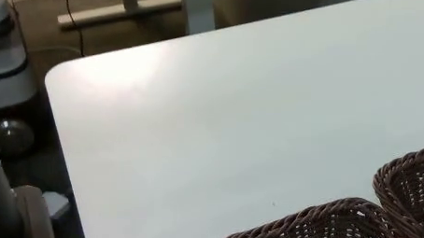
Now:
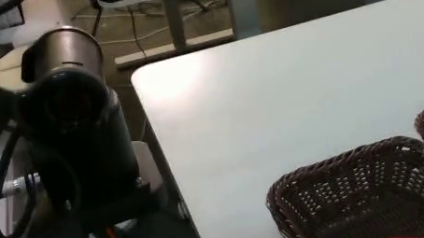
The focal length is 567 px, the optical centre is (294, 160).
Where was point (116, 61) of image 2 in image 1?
[59, 19]
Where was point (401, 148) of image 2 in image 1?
[355, 213]
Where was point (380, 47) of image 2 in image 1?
[342, 60]
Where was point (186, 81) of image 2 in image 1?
[111, 88]
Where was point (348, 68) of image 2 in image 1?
[304, 86]
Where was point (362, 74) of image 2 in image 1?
[319, 94]
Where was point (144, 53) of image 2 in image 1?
[91, 12]
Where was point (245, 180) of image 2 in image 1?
[168, 231]
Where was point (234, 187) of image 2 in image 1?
out of view
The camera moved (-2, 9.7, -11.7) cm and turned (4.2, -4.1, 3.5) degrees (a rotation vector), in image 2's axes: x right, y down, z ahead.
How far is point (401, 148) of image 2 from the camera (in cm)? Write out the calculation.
Match in image 1: (355, 213)
Lens distortion: small
With the camera's turn undone = (355, 213) rotated by (-4.2, 4.1, -3.5) degrees = (402, 251)
Shift in y = 251 - 148 = 103 px
Pixels from centre = 251 - 160 = 91 px
Depth = (focal length × move down - pixels from centre × move ahead) / shift = (567 × 9.7 - 91 × (-11.7)) / 103 = (5499.9 - (-1064.7)) / 103 = 6564.6 / 103 = 63.7 cm
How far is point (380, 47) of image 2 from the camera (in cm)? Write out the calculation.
Match in image 1: (342, 60)
Lens distortion: small
With the camera's turn undone = (342, 60) rotated by (-4.2, 4.1, -3.5) degrees = (378, 98)
Shift in y = 98 - 47 = 51 px
Pixels from centre = 98 - 160 = -62 px
Depth = (focal length × move down - pixels from centre × move ahead) / shift = (567 × 9.7 - (-62) × (-11.7)) / 51 = (5499.9 - 725.4) / 51 = 4774.5 / 51 = 93.6 cm
